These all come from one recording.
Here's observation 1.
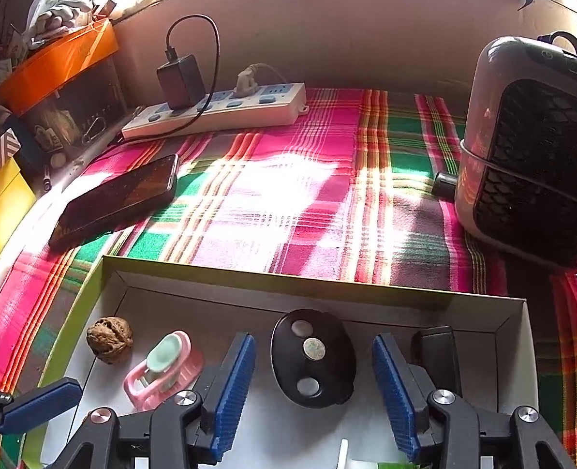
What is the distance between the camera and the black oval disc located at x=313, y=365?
Roughly 118 millimeters.
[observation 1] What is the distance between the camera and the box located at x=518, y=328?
Roughly 101 millimeters.
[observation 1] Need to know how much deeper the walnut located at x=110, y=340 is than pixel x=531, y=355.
Roughly 51 millimeters.
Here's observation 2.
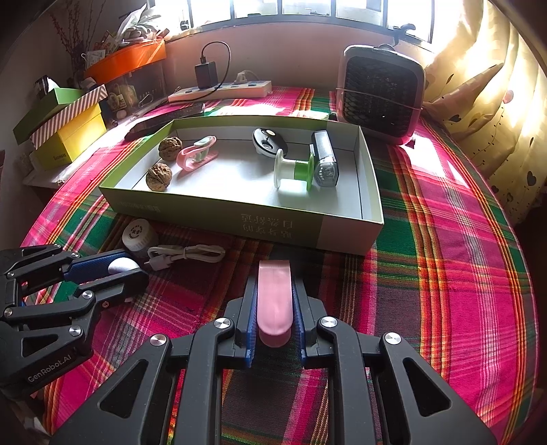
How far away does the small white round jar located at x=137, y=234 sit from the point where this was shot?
Roughly 136 millimeters.
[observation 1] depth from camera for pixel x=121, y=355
Roughly 140 millimeters.
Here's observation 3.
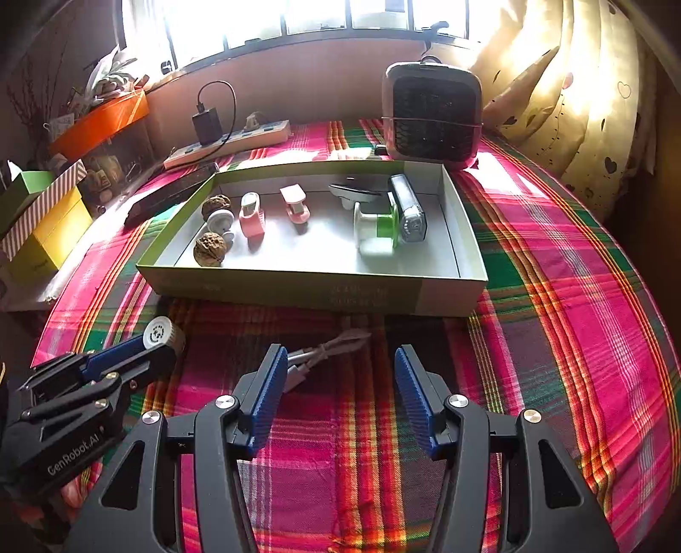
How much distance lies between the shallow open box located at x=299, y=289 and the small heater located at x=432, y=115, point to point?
Roughly 242 millimeters.
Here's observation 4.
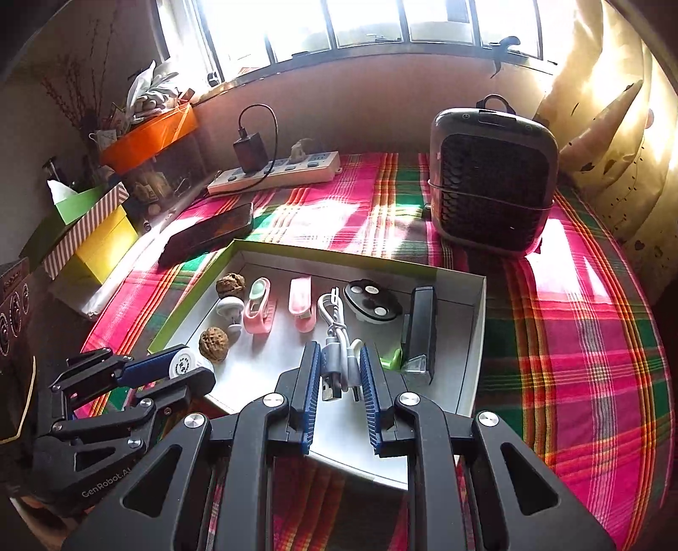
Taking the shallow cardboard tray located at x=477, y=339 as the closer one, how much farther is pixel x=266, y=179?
Roughly 261 millimeters.
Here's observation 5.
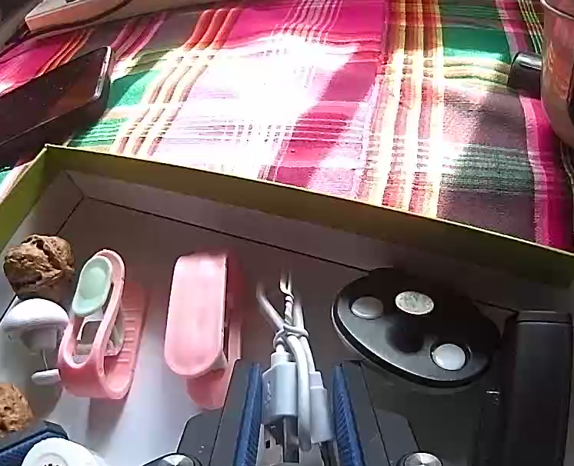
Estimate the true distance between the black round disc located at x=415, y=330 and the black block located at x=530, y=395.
Roughly 35 millimeters.
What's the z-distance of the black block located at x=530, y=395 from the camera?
Roughly 96 millimeters.
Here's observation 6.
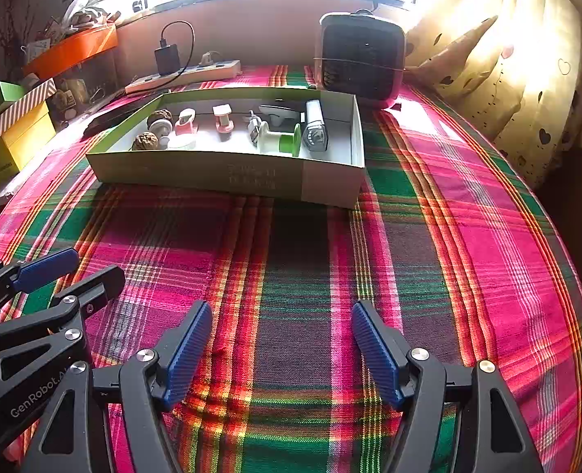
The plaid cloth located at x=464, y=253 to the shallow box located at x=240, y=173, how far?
Roughly 168 millimeters.
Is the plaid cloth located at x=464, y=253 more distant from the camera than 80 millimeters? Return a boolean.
True
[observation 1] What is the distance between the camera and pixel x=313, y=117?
Roughly 319 millimeters.
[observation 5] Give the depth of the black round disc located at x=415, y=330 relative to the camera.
Roughly 119 millimeters.
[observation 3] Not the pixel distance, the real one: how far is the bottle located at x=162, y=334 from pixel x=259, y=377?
Roughly 97 millimeters.
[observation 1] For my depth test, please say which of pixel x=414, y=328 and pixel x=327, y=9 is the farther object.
Pixel x=327, y=9.
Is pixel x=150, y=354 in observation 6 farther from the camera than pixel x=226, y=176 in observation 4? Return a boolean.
False
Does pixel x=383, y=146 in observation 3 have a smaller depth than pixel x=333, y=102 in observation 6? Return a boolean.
False
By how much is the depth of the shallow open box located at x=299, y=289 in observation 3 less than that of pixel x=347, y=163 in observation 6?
57 millimeters.
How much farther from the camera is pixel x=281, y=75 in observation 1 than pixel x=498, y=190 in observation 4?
247 millimeters.
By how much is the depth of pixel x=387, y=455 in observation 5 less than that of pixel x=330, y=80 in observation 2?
360 millimeters.
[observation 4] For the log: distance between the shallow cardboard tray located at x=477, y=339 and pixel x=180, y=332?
Roughly 244 millimeters.
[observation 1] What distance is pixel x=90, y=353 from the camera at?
Roughly 150 millimeters.
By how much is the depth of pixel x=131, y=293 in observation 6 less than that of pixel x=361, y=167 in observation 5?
60 millimeters.
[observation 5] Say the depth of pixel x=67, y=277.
Roughly 168 millimeters.
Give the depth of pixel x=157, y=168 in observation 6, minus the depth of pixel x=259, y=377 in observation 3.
80 millimeters.
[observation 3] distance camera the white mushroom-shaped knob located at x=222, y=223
Roughly 213 millimeters.
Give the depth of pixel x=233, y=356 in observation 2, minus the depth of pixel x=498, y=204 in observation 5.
-95 millimeters.
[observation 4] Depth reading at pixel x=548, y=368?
Roughly 141 millimeters.
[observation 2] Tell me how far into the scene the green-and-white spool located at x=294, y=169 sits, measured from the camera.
Roughly 166 millimeters.
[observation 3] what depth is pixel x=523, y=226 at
Roughly 209 millimeters.
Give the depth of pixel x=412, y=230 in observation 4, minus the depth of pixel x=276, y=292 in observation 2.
167 millimeters.
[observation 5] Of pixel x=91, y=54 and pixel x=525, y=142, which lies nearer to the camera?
Pixel x=525, y=142.
